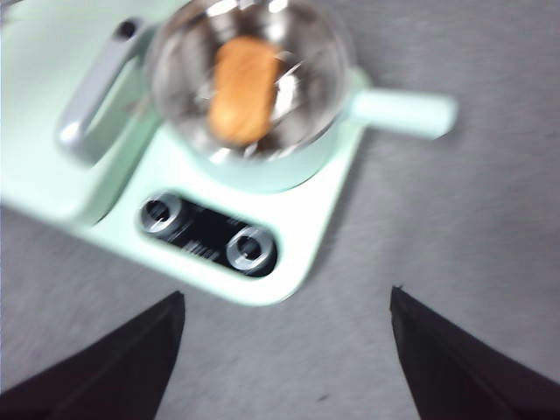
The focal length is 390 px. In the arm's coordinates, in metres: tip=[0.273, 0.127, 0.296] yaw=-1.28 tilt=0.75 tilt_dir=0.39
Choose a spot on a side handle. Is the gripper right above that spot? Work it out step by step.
Side handle: pixel (121, 47)
Spot straight below the gripper: (311, 344)
Offset right in the picture ≈ -0.148 m
Offset up in the picture ≈ 0.223 m
Picture right, in the arm's axes = (cos(yaw), sin(yaw)) = (cos(-1.28), sin(-1.28)) = (0.287, -0.958)
Picture up, in the arm's axes = (-sin(yaw), cos(yaw)) = (0.958, 0.287)
Move = offset right × picture right + offset up × picture up = -0.148 × (0.287, -0.958) + 0.223 × (0.958, 0.287) = (0.171, 0.206) m
New position = tip + move = (0.273, 0.127) + (0.171, 0.206) = (0.444, 0.333) m
Distance to move = √(0.171² + 0.206²) = 0.268 m
Lined up (within 0.02 m)? 0.268 ≥ 0.02, so no
